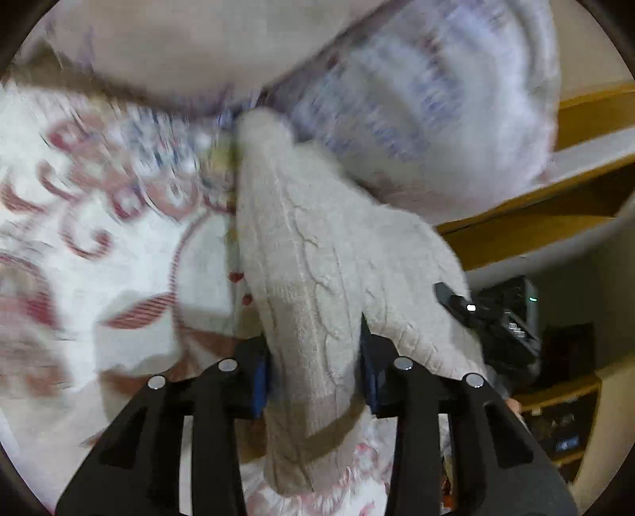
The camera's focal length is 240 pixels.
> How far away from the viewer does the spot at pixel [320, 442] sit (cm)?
8.4 cm
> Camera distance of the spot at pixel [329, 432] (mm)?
86 mm
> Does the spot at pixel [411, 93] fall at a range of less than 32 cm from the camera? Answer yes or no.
yes
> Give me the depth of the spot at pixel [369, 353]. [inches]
3.7 in
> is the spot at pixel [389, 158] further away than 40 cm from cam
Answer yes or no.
no
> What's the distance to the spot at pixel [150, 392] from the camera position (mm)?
60 mm
